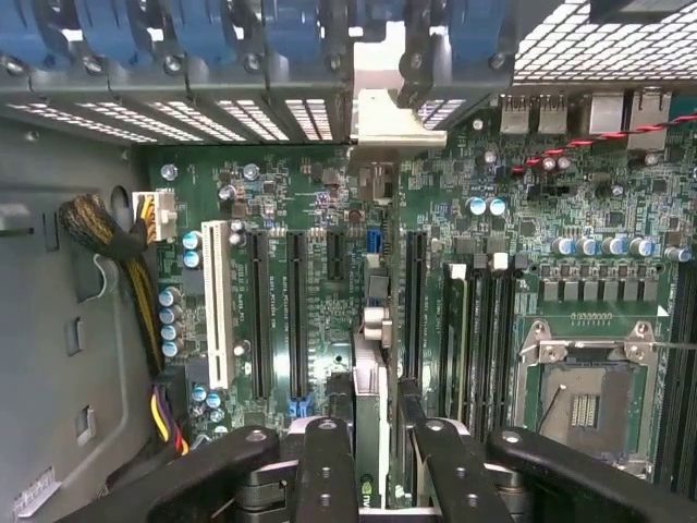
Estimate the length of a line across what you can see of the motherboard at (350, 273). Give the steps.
Actual span ~ 27.5 cm
Edges: (157, 257), (673, 302)
Apparent span = sqrt((673 - 157)**2 + (302 - 257)**2) = 518 px
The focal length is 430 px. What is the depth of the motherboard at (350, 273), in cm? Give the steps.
Depth = focal length * actual span / apparent span = 430 * 27.5 / 518 = 22.8 cm
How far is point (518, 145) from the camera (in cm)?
21.4
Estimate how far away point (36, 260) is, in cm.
14.9
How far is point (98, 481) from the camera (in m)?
0.185
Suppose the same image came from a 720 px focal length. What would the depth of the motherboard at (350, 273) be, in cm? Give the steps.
Depth = focal length * actual span / apparent span = 720 * 27.5 / 518 = 38.2 cm
